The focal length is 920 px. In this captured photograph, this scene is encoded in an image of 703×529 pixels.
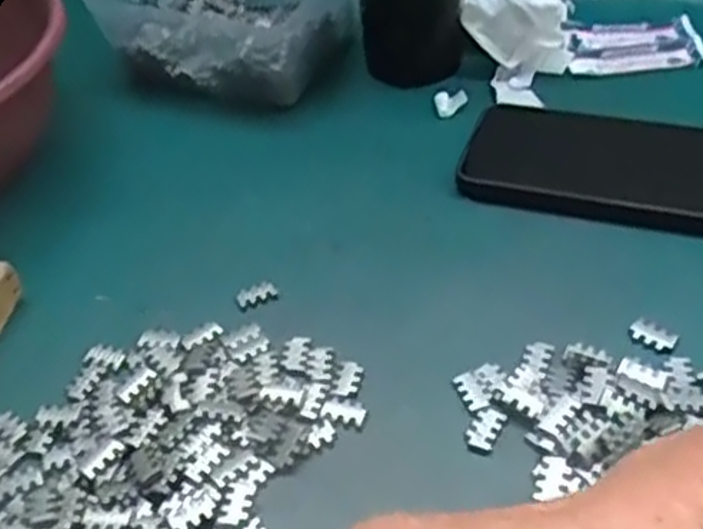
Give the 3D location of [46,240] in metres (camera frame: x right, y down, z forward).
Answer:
(-0.169, -0.013, 0.515)

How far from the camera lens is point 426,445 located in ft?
1.278

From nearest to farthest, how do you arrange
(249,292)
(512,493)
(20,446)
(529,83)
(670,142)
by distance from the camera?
(512,493) < (20,446) < (249,292) < (670,142) < (529,83)

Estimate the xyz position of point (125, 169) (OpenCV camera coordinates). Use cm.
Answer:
(-13.6, -5.7, 55.3)

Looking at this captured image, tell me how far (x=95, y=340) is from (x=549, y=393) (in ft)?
0.737

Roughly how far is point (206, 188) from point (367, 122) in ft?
0.362

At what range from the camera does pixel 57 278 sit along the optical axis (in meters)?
0.496

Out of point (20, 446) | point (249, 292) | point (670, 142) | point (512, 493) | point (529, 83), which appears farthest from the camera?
point (529, 83)

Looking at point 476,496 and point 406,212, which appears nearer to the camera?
point 476,496

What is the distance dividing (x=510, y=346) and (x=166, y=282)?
0.603 feet

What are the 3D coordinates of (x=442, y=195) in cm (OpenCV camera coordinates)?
(5.1, -3.9, 50.8)

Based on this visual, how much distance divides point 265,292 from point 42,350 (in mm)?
113

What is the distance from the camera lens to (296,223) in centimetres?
50.3

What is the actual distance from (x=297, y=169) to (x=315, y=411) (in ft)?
0.601

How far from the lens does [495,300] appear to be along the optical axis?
0.451 metres

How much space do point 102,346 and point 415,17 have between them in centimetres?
28.3

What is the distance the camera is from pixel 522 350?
0.420 meters

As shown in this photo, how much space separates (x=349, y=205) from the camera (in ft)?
1.693

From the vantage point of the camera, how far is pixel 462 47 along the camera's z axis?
590 millimetres

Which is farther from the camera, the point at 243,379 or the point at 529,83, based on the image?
the point at 529,83

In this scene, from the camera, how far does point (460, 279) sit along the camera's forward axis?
0.464 metres

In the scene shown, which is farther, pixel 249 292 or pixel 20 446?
pixel 249 292

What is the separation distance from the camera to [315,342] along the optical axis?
1.433 ft
